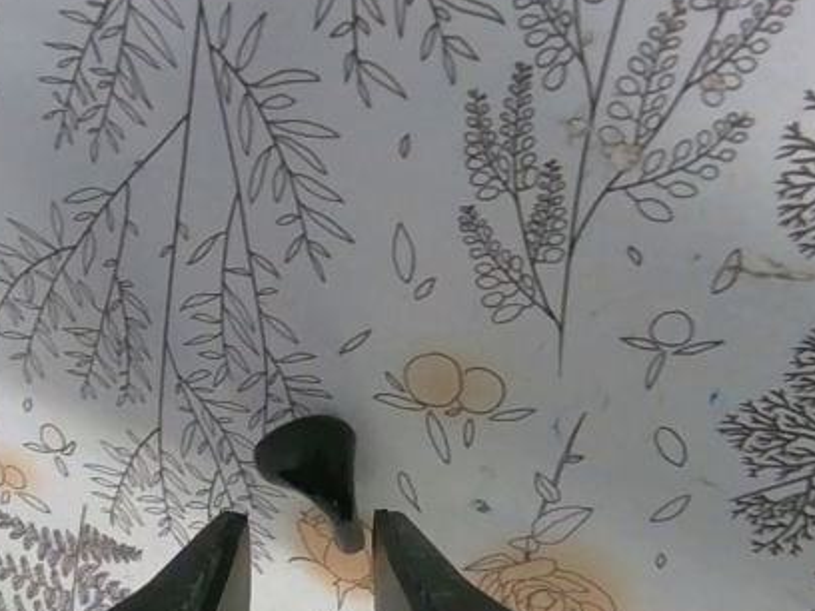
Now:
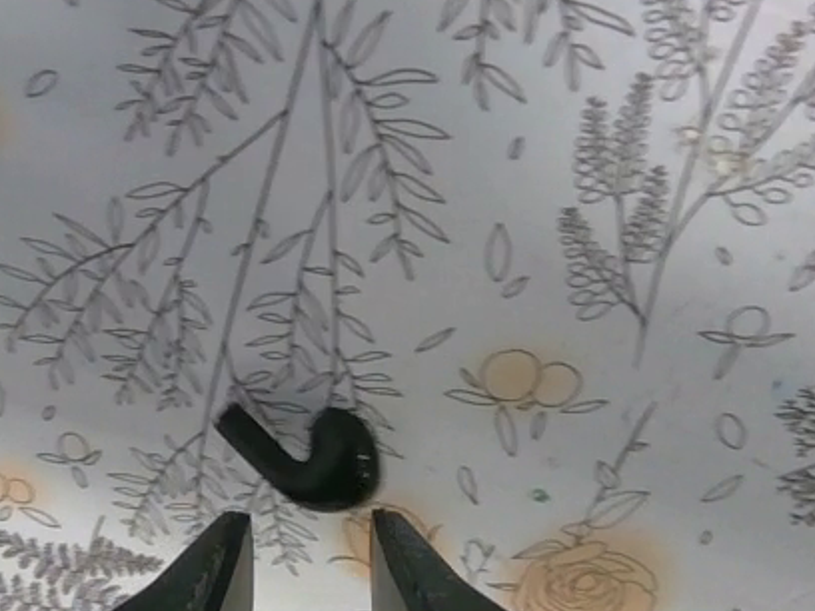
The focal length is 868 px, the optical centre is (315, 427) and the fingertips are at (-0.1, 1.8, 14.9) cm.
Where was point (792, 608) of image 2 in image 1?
out of view
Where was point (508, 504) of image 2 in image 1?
[451, 513]
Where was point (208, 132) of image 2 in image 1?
[123, 138]
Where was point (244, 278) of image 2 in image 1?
[174, 279]
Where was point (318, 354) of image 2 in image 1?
[250, 354]
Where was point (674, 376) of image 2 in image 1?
[601, 384]
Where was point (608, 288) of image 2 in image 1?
[518, 290]
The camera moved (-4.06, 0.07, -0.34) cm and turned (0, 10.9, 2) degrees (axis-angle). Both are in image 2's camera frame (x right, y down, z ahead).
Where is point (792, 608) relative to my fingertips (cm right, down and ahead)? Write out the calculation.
In image 1: out of view, so can't triangulate
Estimated depth ≈ 16.1 cm
Right of the camera = (x − centre x) × depth / focal length = (792 − 315) × 16.1 / 868 = 8.8 cm
Down from the camera = (y − centre y) × depth / focal length = (608 − 427) × 16.1 / 868 = 3.4 cm
Offset = (right, down, depth) − fingertips = (8.8, 3.4, 16.1) − (-0.1, 1.8, 14.9) = (8.9, 1.6, 1.2) cm
Would closing now pinch that exact spot? no
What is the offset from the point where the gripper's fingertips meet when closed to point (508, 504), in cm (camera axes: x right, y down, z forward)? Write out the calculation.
In image 1: (451, 513)
Lens distortion: small
Without the rotation = (451, 513) rotated by (0, -10.9, -2) degrees = (288, 510)
Shift in x = 288 − 508 = -220 px
Pixels from centre = 288 − 315 = -27 px
Depth = (focal length × move right − pixels from centre × move ahead) / shift = (868 × (-4.06) − (-27) × (-0.34)) / (-220) = (-3524.08 − 9.18) / (-220) = -3533.26 / (-220) = 16.1 cm
Right of the camera = (x − centre x) × depth / focal length = (508 − 315) × 16.1 / 868 = 3.6 cm
Down from the camera = (y − centre y) × depth / focal length = (504 − 427) × 16.1 / 868 = 1.4 cm
Offset = (right, down, depth) − fingertips = (3.6, 1.4, 16.1) − (-0.1, 1.8, 14.9) = (3.7, -0.4, 1.2) cm
Would closing now pinch that exact spot? maybe
